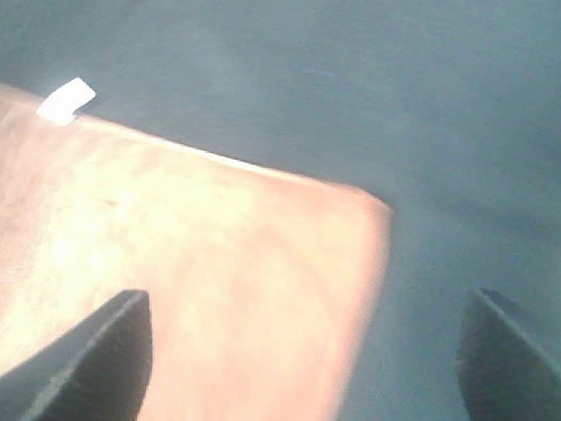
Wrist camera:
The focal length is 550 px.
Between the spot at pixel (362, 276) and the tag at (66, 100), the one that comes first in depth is the spot at pixel (362, 276).
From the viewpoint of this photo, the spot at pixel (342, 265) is 36.4 cm away.
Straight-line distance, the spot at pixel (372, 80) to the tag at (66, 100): 23.0 cm.
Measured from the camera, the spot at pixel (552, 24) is 40.0 cm away.
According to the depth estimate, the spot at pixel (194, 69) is 42.2 cm from the camera.
